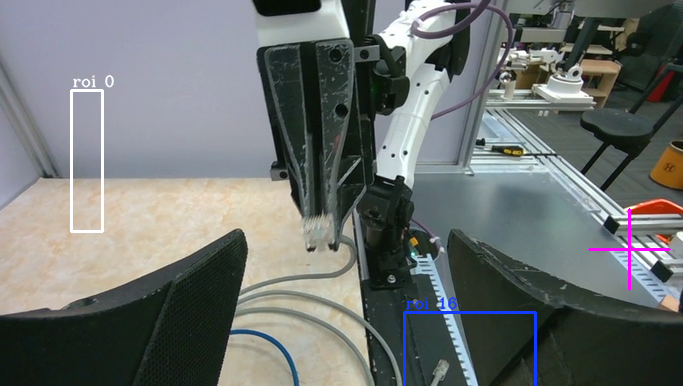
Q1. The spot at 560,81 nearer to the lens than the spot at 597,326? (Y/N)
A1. N

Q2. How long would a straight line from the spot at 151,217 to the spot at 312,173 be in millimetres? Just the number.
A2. 618

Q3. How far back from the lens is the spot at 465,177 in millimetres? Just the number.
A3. 851

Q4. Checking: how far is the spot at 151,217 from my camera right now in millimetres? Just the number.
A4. 688

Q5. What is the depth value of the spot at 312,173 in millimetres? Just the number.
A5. 197

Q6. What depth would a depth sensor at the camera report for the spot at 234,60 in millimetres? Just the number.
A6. 728

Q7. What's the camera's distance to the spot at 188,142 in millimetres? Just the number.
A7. 823

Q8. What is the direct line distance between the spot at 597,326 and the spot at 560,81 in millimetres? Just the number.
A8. 1463

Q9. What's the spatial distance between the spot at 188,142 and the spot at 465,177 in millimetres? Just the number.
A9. 672

